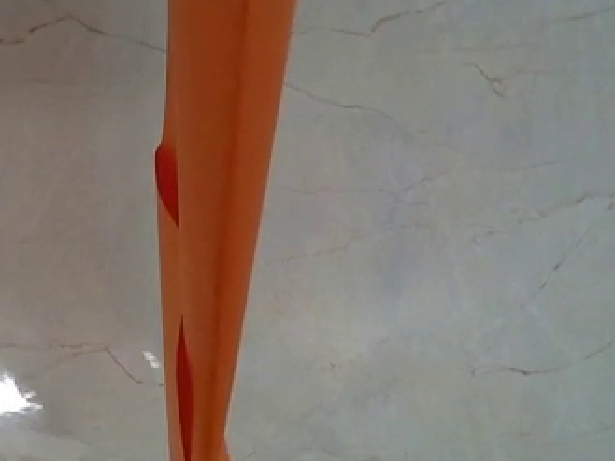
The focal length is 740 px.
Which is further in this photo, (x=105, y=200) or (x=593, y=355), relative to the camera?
(x=593, y=355)

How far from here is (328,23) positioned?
8.40 inches

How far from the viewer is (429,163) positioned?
0.246 m

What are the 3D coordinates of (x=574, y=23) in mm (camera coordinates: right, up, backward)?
(88, 69, -269)

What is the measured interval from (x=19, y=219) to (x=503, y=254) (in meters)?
0.173

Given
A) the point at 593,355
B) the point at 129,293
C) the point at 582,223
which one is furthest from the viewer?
the point at 593,355

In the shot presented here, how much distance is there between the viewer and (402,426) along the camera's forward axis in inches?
10.51

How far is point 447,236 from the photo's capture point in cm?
25.8

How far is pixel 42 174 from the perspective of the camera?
17.5 cm

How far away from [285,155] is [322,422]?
0.091 meters

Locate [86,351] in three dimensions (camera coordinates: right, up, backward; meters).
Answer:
(-0.060, -0.033, -0.191)

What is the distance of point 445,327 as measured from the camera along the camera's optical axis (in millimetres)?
267

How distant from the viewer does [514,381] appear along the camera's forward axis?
29.6 centimetres

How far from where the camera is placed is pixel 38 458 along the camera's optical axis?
19.0 cm

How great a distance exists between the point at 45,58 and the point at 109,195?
1.48 inches

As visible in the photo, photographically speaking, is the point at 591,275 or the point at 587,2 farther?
the point at 591,275

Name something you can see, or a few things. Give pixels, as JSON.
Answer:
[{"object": "folded paper", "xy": [228, 103]}]

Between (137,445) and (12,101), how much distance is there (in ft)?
0.340
